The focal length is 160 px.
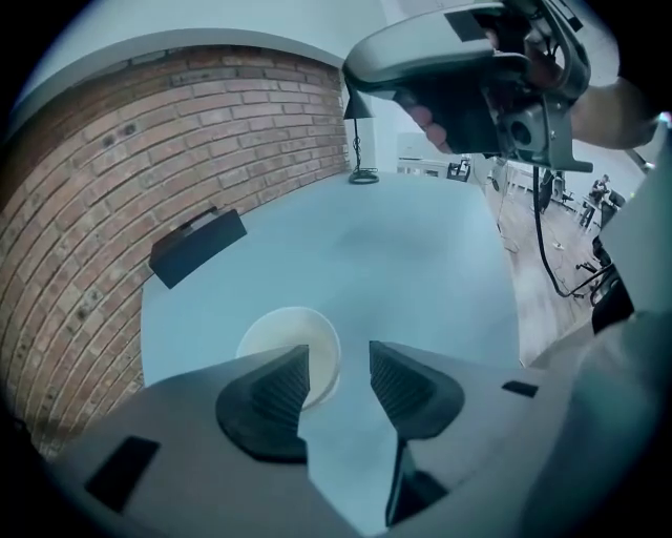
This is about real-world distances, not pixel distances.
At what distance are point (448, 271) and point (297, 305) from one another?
0.809 ft

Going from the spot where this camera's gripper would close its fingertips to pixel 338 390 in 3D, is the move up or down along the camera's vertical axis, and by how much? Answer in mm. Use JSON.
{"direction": "down", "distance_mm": 73}

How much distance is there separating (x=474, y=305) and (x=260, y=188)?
76.2cm

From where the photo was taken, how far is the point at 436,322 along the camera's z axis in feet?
0.572

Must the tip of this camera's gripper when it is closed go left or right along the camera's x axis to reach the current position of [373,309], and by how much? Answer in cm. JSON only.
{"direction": "right", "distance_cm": 3.9}

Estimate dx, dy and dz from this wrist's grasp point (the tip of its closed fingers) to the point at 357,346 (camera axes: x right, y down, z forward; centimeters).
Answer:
(1.5, 3.8, 6.0)

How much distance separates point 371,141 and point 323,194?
64.6cm

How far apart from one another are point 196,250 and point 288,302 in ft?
0.985

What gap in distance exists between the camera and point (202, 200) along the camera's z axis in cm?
42.3

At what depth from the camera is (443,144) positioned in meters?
0.092

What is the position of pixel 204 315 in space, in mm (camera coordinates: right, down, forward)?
(-229, 85, 219)

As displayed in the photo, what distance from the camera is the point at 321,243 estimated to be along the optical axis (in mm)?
334

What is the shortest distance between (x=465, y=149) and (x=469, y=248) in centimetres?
24.1

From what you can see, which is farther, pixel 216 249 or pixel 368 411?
pixel 216 249

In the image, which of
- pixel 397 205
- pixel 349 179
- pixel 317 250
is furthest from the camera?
pixel 349 179

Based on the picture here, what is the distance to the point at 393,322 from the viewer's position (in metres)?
0.186

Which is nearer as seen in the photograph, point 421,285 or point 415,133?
point 421,285

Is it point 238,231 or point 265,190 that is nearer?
point 238,231

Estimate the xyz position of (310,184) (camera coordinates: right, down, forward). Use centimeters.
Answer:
(-14.3, -43.2, 77.0)

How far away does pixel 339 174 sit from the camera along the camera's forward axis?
0.875 meters

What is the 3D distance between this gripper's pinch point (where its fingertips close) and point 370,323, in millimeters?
88

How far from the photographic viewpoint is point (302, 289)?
243 millimetres

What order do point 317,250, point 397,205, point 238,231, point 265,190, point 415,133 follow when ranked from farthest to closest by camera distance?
point 415,133 > point 265,190 > point 397,205 > point 238,231 > point 317,250

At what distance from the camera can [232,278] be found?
28.1cm

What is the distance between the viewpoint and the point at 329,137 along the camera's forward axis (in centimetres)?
76.6

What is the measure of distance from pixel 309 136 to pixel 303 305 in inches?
33.66

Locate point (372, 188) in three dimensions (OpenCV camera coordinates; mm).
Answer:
(138, -311, 587)
